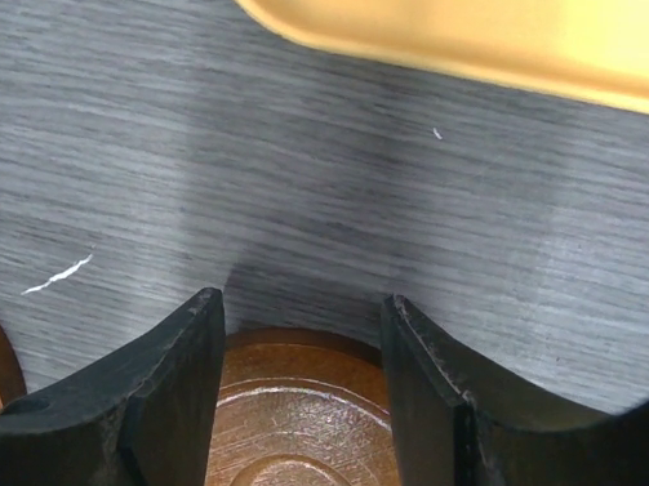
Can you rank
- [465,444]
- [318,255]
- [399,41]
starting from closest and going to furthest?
[465,444] < [399,41] < [318,255]

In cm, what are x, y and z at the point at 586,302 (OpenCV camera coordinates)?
(6.8, 1.5, 14.6)

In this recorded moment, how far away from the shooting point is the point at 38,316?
0.530 ft

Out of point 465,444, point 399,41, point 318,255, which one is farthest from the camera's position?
point 318,255

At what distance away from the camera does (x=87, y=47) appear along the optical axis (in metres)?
0.143

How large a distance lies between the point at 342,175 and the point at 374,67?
0.028m

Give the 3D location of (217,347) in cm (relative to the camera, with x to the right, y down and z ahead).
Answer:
(-2.7, 2.6, 13.8)

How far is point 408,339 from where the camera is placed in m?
0.110

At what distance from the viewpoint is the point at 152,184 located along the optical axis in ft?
0.490

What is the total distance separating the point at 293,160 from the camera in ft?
0.474

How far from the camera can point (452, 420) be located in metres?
0.076

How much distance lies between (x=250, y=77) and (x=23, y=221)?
7.7 cm

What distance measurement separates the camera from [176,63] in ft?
0.465

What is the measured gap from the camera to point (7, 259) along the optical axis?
0.520 feet

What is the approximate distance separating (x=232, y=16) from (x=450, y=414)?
0.355ft

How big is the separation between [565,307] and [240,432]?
0.093 metres

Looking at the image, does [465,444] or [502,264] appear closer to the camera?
[465,444]

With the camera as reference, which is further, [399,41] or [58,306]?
[58,306]

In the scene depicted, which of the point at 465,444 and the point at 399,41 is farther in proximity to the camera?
the point at 399,41

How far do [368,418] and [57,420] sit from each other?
0.096 m

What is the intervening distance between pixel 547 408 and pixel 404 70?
0.090 m

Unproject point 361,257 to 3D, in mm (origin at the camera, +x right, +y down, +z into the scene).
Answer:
(10, 4, 149)

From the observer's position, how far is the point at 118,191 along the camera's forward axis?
0.151 metres
